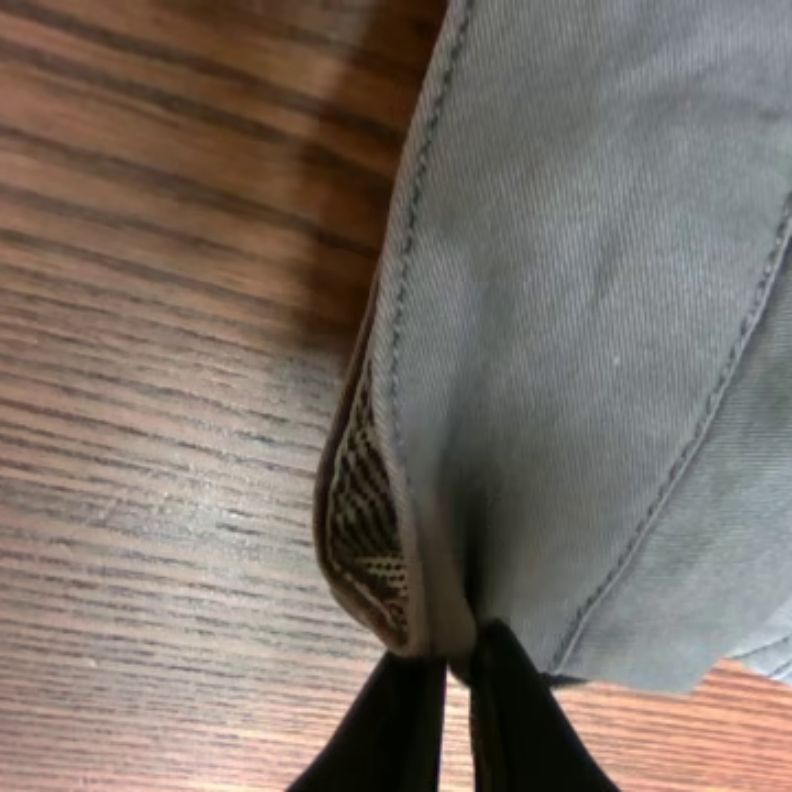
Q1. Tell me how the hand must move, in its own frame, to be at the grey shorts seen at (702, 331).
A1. Right: 38 millimeters, up: 33 millimeters, forward: 32 millimeters.

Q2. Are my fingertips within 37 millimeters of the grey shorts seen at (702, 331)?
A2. No.

